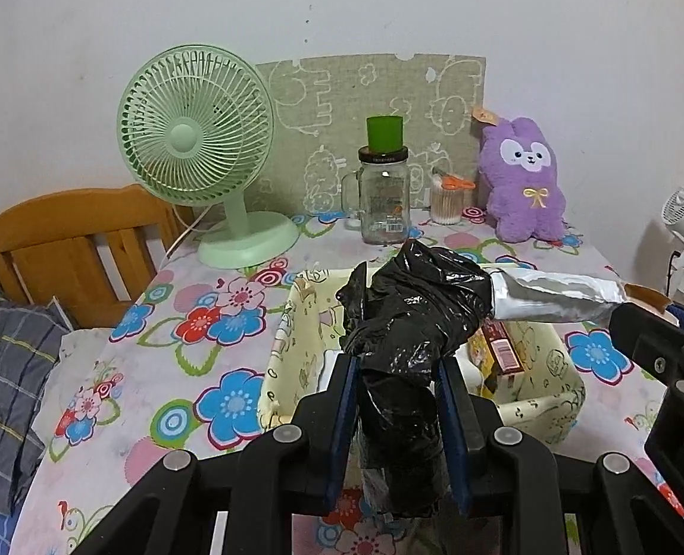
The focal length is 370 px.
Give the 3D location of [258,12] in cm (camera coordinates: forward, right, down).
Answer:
(48.1, -15.6, -43.4)

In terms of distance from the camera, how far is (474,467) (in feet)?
0.22

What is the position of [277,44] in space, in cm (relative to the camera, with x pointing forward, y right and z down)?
(51.5, -12.1, -38.3)

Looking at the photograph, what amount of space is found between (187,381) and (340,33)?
1.785 feet

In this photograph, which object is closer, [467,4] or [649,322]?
[649,322]

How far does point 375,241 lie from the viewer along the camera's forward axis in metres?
0.55

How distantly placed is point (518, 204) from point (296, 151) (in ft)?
1.26

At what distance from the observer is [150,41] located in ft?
1.64

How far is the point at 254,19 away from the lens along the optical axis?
0.49 metres

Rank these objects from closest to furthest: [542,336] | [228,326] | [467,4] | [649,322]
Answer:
[649,322], [542,336], [228,326], [467,4]

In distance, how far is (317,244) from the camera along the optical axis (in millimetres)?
568

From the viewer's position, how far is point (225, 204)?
54.4 cm

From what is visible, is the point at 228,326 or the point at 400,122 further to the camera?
the point at 400,122

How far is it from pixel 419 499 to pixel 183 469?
7.5cm

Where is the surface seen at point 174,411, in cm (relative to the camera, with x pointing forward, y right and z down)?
(31.4, -16.6, 12.8)

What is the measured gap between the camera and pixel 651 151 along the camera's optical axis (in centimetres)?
53.6

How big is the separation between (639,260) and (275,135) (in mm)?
866

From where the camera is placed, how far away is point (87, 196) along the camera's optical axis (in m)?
0.64

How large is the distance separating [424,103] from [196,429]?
1.870 ft

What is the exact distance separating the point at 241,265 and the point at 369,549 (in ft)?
1.37

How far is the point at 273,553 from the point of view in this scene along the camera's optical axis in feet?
0.15

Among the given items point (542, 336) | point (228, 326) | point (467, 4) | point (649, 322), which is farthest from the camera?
point (467, 4)

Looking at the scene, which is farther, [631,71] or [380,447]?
[631,71]
